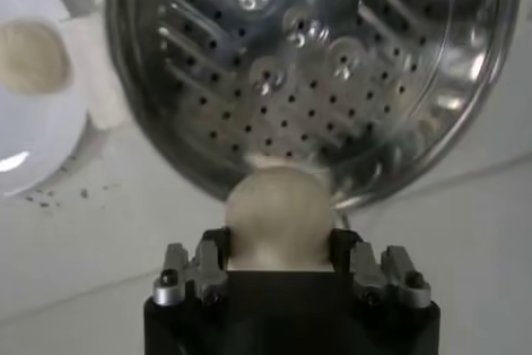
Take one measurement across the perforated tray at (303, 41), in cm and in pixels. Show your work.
Actual size ≈ 29.6 cm
Edges: (119, 75), (498, 75)
Apparent size = 498 − 119 = 379 px
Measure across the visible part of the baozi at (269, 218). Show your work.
Actual size ≈ 6.6 cm
Edges: (226, 218), (334, 218)
Apparent size = 334 − 226 = 108 px
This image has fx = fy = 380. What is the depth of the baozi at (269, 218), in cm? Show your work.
Distance = focal length × actual size / apparent size = 380 × 6.6 / 108 = 23.2 cm
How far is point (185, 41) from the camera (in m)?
0.32
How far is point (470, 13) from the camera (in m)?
0.32
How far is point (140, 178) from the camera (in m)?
0.51
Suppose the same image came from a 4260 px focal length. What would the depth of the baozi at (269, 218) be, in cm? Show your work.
Distance = focal length × actual size / apparent size = 4260 × 6.6 / 108 = 260.3 cm
